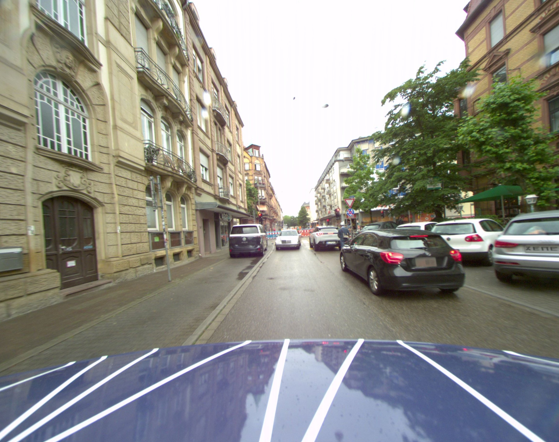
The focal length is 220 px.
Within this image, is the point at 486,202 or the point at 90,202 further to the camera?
the point at 486,202

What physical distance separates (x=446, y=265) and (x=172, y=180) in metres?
10.6

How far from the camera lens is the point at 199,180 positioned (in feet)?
45.8

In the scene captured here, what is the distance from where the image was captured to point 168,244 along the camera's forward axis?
10.2m

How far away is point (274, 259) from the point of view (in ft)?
38.3

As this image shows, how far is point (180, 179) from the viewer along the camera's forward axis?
35.1ft

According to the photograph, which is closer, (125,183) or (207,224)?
(125,183)

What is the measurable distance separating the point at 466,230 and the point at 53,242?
11.7m

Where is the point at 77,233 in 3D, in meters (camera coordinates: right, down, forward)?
(-5.66, 0.35, 6.38)

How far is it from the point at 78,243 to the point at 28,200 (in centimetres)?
168

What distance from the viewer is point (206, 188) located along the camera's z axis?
1553cm

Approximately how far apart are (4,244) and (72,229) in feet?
5.93

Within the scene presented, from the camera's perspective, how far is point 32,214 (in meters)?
5.17

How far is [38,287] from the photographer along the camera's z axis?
4888 millimetres

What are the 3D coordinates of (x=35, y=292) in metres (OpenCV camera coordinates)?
(-5.19, 1.52, 4.80)

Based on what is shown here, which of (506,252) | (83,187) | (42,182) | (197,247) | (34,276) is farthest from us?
(197,247)

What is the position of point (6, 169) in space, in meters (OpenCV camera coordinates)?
(-5.46, -1.03, 4.66)

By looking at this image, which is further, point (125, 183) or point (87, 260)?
point (125, 183)

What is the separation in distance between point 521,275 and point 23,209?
34.1 ft

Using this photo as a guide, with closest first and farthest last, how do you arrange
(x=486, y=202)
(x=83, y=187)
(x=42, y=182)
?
1. (x=42, y=182)
2. (x=83, y=187)
3. (x=486, y=202)

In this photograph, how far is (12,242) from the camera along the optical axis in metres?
4.62

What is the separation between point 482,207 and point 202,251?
20196 mm

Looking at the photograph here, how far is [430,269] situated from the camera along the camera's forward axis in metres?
4.07
